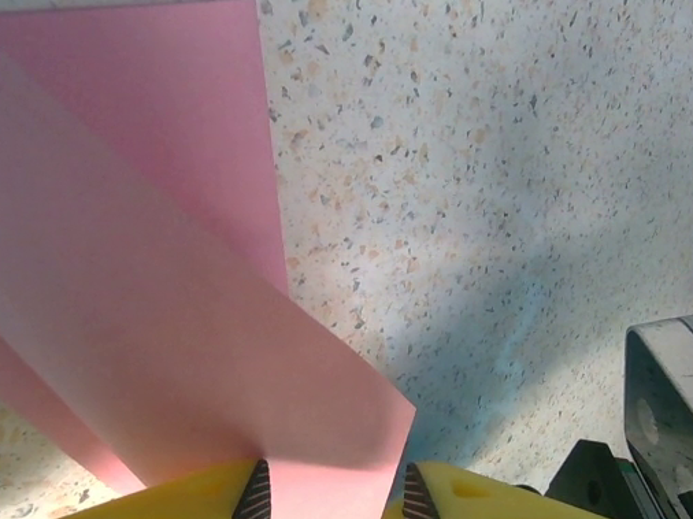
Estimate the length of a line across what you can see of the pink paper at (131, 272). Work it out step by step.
Actual size ≈ 3.4 cm
Edge pixels: (34, 372), (185, 218)
Size in pixels = √((185 − 34)² + (372 − 218)²) = 216 px
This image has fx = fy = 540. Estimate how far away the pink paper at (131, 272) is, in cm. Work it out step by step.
Depth = focal length × actual size ÷ size in pixels = 540 × 3.4 ÷ 216 = 8.5 cm
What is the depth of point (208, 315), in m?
0.086
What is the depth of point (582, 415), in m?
0.297
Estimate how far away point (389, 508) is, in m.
0.155
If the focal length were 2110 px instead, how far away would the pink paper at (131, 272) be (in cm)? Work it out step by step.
Depth = focal length × actual size ÷ size in pixels = 2110 × 3.4 ÷ 216 = 33.2 cm
